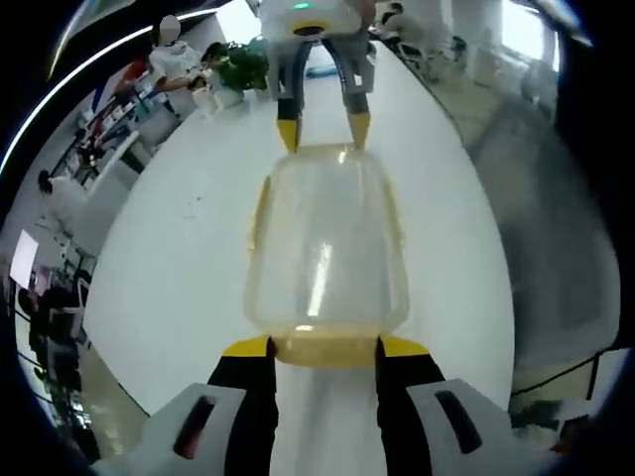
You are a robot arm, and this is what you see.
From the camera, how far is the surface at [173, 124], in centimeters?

Depth: 188.1 cm.

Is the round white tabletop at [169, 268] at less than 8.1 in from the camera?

no

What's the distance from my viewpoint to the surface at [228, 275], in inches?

Around 12.0 in.

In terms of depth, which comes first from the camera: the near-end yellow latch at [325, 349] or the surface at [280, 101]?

The near-end yellow latch at [325, 349] is closest.

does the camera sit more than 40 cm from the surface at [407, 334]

no

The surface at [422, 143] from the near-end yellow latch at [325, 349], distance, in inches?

Around 16.7 in.

